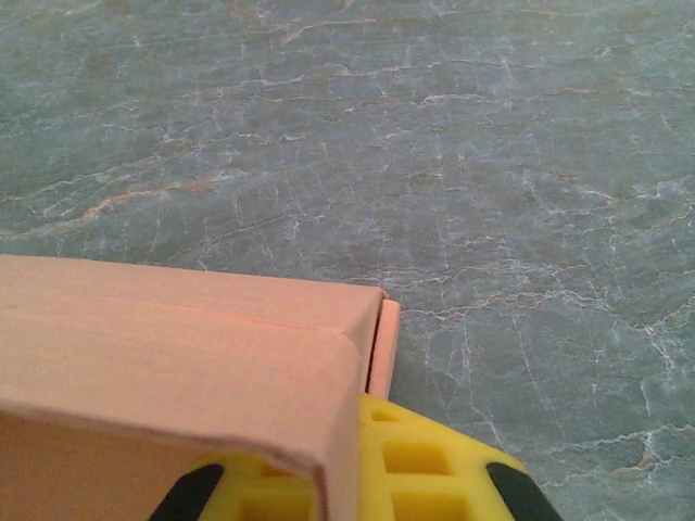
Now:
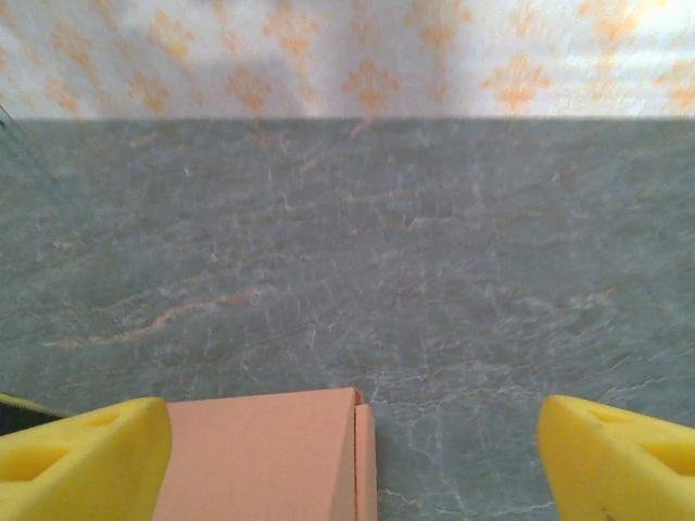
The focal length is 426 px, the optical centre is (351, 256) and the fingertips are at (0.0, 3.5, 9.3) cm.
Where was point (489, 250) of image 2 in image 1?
[524, 131]
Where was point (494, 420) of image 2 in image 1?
[540, 332]
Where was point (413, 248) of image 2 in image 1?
[426, 128]
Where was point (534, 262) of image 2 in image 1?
[584, 144]
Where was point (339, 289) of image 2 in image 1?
[330, 174]
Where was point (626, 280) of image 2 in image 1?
out of view
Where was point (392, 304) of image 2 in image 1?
[400, 192]
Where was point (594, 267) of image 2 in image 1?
[662, 151]
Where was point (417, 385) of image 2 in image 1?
[435, 289]
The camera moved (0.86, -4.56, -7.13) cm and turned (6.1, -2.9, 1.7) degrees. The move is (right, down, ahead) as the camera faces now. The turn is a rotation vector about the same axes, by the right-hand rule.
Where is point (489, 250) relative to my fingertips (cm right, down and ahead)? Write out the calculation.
Match in image 1: (524, 131)
Lens distortion: small
With the camera's turn undone = (524, 131) rotated by (-6.1, 2.9, -1.7) degrees = (542, 171)
Parallax in y = 171 - 250 = -79 px
Pixels from centre = 171 - 256 = -85 px
Depth = (focal length × move down - pixels from centre × move ahead) / parallax = (426 × (-4.56) - (-85) × (-7.13)) / (-79) = (-1942.56 - 606.05) / (-79) = -2548.61 / (-79) = 32.3 cm
Right of the camera = (x - centre x) × depth / focal length = (489 - 351) × 32.3 / 426 = 10.5 cm
Down from the camera = (y - centre y) × depth / focal length = (250 - 256) × 32.3 / 426 = -0.5 cm
From the fingertips = (right, down, depth) - fingertips = (10.5, -0.5, 32.3) - (0.0, 3.5, 9.3) = (10.5, -4.0, 23.0) cm
Is that point where the fingertips would close? no
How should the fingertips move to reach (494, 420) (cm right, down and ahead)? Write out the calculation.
Match in image 1: (540, 332)
Lens distortion: small
With the camera's turn undone = (540, 332) rotated by (-6.1, 2.9, -1.7) degrees = (575, 376)
Parallax in x = 575 - 494 = 81 px
Pixels from centre = 575 - 351 = 224 px
Depth = (focal length × move right - pixels from centre × move ahead) / parallax = (426 × 0.86 - 224 × (-7.13)) / 81 = (366.36 - (-1597.12)) / 81 = 1963.48 / 81 = 24.2 cm
Right of the camera = (x - centre x) × depth / focal length = (494 - 351) × 24.2 / 426 = 8.1 cm
Down from the camera = (y - centre y) × depth / focal length = (420 - 256) × 24.2 / 426 = 9.3 cm
From the fingertips = (right, down, depth) - fingertips = (8.1, 9.3, 24.2) - (0.0, 3.5, 9.3) = (8.1, 5.8, 14.9) cm
Is that point where the fingertips would close? no
